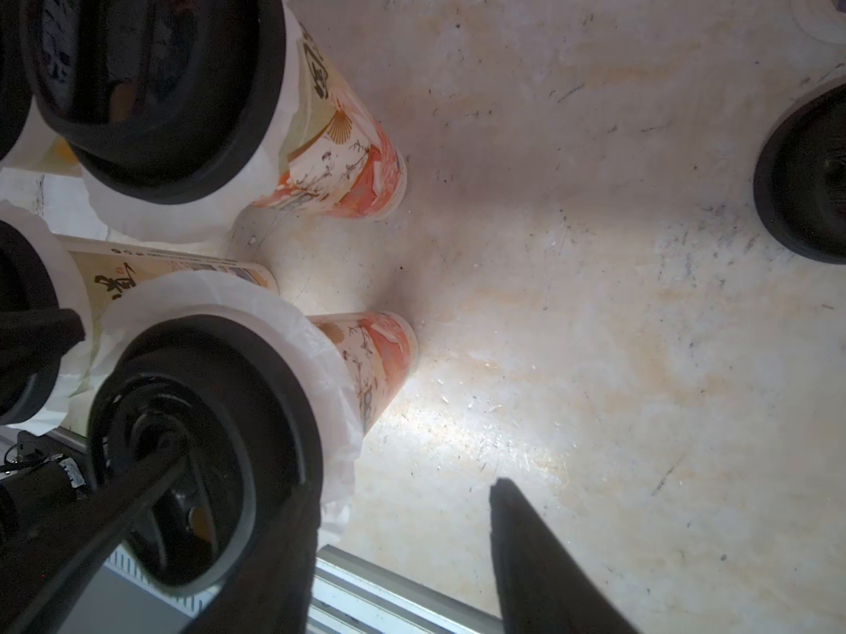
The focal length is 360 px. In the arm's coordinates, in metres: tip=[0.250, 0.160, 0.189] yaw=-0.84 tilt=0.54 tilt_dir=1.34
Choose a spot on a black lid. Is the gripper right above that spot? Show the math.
Black lid: at (154, 77)
Going straight down, the gripper lands at: (482, 377)
Gap right in the image ~ -0.074 m
Gap up in the image ~ 0.114 m
Image right, in the arm's axes = (cos(yaw), sin(yaw)) = (cos(-0.84), sin(-0.84)) = (0.667, -0.745)
Image up, in the arm's axes = (-sin(yaw), cos(yaw)) = (0.745, 0.667)
Move = gap right * image right + gap up * image up = -0.074 * (0.667, -0.745) + 0.114 * (0.745, 0.667) = (0.036, 0.131) m
Target = tip + move = (0.250, 0.160) + (0.036, 0.131) = (0.286, 0.291) m
Length of the move = sqrt(0.036**2 + 0.131**2) = 0.136 m
Lined up (within 0.02 m)? 0.136 >= 0.02, so no
